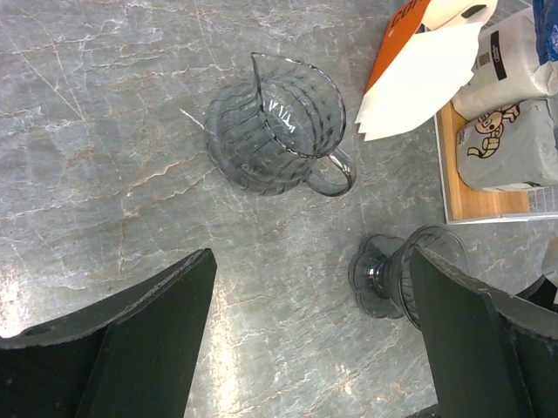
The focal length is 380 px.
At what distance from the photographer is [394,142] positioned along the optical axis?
454 mm

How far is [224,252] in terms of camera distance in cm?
34.4

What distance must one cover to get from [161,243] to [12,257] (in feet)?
0.321

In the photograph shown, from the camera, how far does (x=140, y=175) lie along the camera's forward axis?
1.049ft

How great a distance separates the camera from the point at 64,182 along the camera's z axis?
0.295 m

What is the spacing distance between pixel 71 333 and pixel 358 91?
1.375ft

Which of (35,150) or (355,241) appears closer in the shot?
(35,150)

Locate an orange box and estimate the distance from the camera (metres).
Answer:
[398, 26], 0.425 metres

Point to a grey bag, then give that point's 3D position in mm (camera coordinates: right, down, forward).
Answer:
(516, 144), at (274, -75, 407)

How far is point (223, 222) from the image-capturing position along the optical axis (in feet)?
1.136

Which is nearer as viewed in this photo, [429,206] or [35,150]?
[35,150]

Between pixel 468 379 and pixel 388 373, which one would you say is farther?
pixel 388 373

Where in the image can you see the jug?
[276, 131]

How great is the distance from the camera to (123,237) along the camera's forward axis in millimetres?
309

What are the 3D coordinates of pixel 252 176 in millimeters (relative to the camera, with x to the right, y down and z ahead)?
(-22, -28, 322)

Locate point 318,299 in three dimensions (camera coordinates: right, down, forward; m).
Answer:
(0.041, 0.092, 0.381)

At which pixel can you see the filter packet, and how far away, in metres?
(421, 77), 0.385 metres

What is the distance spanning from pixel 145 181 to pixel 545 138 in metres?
0.418

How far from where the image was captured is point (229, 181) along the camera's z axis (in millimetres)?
354

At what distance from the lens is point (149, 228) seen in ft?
1.044

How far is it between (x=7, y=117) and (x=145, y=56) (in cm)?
11.3
